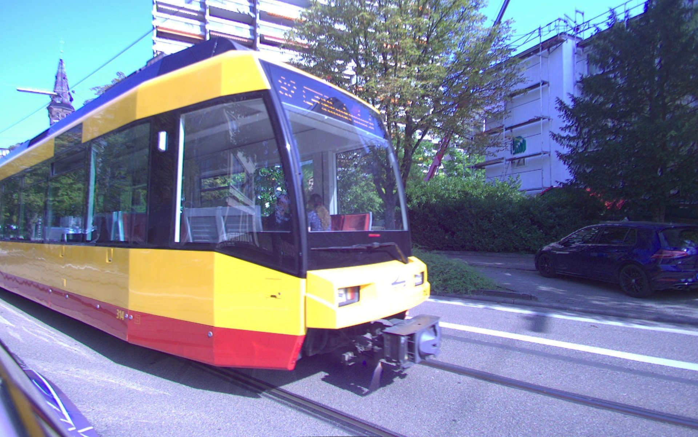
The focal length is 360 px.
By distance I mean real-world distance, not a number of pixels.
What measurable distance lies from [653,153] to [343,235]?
12042 mm

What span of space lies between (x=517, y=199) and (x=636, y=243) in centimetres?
974

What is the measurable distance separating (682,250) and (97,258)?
9230mm

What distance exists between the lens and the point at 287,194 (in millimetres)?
2604

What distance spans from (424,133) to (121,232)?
3.60m

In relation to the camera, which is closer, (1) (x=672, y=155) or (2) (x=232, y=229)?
(2) (x=232, y=229)

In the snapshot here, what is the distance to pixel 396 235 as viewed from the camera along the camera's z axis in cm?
223

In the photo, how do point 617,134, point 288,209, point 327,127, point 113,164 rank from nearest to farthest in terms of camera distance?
point 327,127 → point 288,209 → point 113,164 → point 617,134

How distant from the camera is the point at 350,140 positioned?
4.85 metres

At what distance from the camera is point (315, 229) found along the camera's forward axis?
2.53m

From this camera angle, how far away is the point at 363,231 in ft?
7.65

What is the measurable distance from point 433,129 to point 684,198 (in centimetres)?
1105

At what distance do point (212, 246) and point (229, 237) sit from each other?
3.48 feet

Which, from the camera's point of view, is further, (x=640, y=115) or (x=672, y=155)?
(x=640, y=115)

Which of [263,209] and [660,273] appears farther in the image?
[660,273]

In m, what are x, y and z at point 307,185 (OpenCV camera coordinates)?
(-0.23, -0.20, 2.31)

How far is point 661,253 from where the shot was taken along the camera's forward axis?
6.73m

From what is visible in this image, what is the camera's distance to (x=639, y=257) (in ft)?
23.2

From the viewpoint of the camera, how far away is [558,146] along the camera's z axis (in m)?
13.3

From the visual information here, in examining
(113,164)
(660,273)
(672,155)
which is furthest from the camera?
(672,155)

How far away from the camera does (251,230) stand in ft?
9.69

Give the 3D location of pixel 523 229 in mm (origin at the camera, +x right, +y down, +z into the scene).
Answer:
(6747, 460, 13622)

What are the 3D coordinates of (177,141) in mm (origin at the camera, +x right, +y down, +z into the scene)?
(-2596, -1159, 5677)
